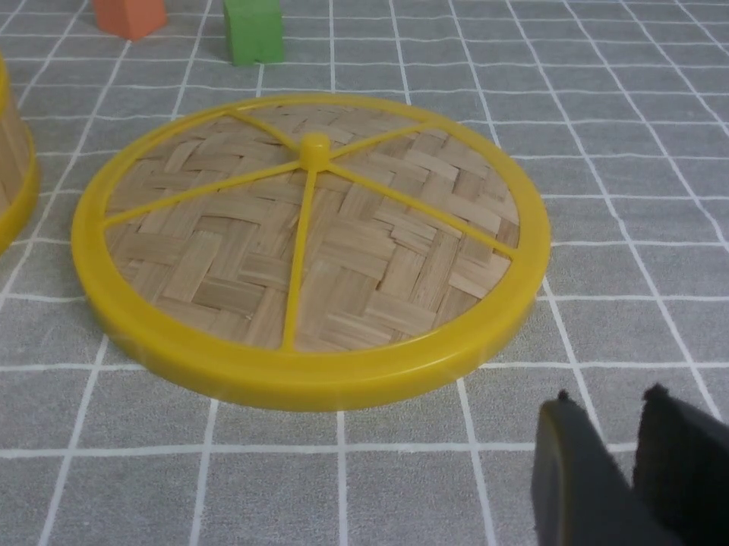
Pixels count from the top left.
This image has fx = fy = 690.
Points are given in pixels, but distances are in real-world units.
dist the point at x=116, y=142 to the point at x=465, y=42? -> 10.7 inches or so.
please estimate depth for the point at x=465, y=42 -> The camera is 20.8 inches from the point at x=465, y=42.
What distance is the point at x=116, y=142 from the camera at? -> Roughly 16.2 inches.
depth from camera for the point at x=624, y=396 -> Depth: 11.1 inches.
Work out how far the point at x=629, y=300 is from the point at x=414, y=103. -> Somewhere around 7.9 inches.
Estimate the distance between the camera and the point at x=629, y=300. -> Its depth is about 12.7 inches.
